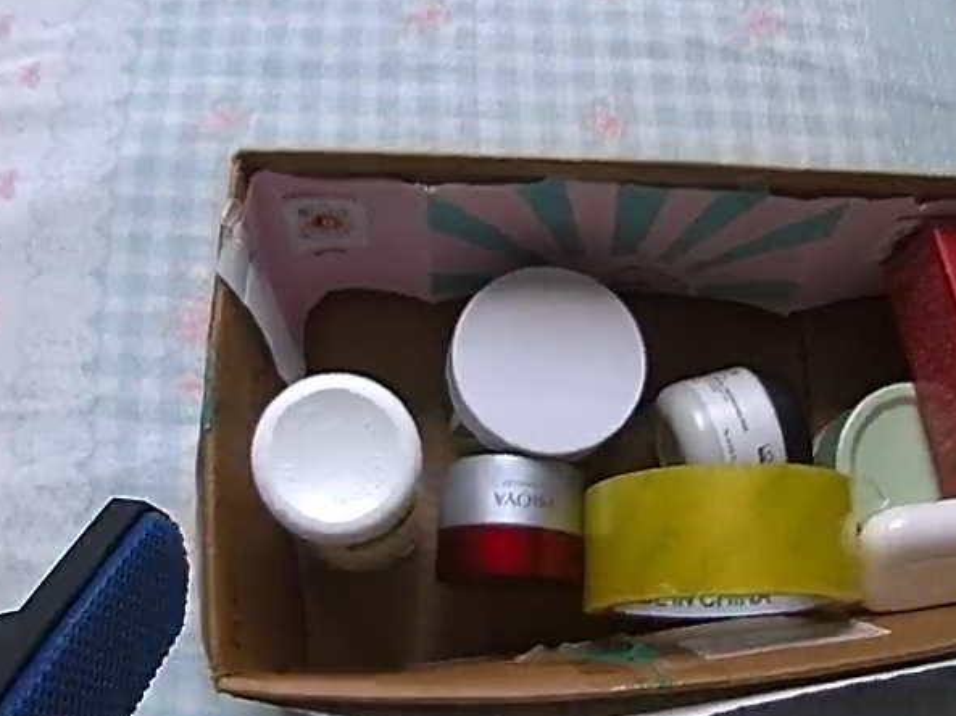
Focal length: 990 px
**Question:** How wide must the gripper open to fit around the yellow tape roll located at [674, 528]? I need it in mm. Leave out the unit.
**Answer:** 42

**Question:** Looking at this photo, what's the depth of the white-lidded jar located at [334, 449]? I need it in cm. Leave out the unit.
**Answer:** 27.1

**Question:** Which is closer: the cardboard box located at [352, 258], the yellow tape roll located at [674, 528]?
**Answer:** yellow tape roll

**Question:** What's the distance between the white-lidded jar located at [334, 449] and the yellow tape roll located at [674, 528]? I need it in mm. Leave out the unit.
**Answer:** 108

